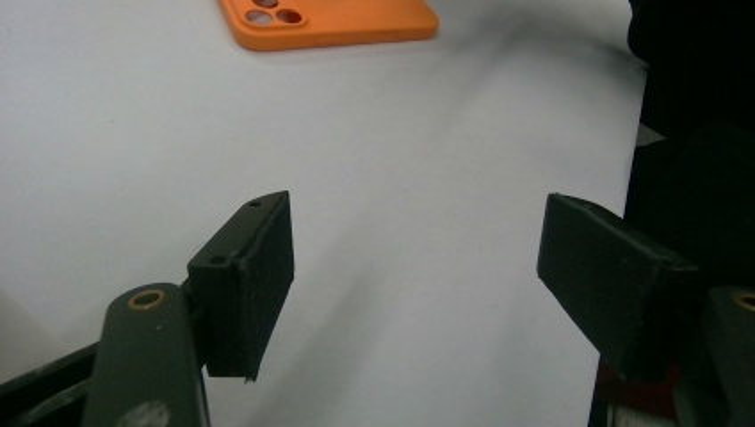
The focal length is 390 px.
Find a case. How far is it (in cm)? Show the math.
Position in the image: (330, 22)
Endpoints: (228, 25), (438, 25)
Span in pixels = 438 − 228 = 210 px
Physical span ≈ 14.9 cm
Distance from the camera = focal length × physical span ÷ span in pixels = 390 × 14.9 ÷ 210 = 27.7 cm
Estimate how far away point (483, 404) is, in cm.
15.3
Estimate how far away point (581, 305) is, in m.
0.089
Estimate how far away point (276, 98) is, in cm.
22.2
